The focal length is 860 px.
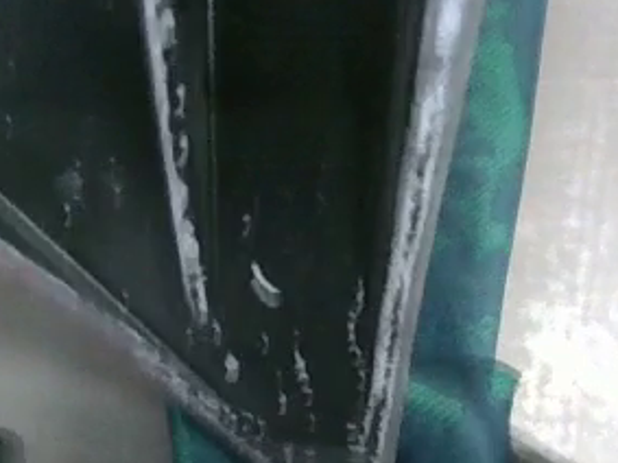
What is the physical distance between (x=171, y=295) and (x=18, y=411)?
72 millimetres

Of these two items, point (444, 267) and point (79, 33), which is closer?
point (79, 33)

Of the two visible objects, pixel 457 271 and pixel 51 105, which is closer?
pixel 51 105

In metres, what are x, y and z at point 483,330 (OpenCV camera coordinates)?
(0.023, 0.013, 0.115)

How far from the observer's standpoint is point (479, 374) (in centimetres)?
11.4

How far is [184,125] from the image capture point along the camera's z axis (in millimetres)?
84

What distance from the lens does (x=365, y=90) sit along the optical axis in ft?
0.271

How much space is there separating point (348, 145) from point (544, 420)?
0.282 ft

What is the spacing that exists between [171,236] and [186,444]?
3.5 cm

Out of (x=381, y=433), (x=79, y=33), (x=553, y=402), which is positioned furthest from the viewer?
(x=553, y=402)

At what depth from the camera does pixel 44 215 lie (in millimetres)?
88

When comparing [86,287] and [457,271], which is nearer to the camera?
[86,287]

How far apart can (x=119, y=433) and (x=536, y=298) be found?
0.078 m

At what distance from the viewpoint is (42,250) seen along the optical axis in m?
0.088

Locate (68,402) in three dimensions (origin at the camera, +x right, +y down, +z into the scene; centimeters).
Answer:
(-4.4, 3.1, 14.9)

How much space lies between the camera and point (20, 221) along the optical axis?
3.44 inches

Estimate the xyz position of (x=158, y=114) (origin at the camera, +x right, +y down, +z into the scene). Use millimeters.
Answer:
(-15, -11, 83)

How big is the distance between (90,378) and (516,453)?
2.92 inches

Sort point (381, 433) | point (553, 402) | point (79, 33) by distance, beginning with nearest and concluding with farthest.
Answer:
point (79, 33)
point (381, 433)
point (553, 402)

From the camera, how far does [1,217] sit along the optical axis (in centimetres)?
8.6

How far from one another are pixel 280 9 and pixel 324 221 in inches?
0.86

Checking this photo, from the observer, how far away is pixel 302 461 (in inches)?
4.18

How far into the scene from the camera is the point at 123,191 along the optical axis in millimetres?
87
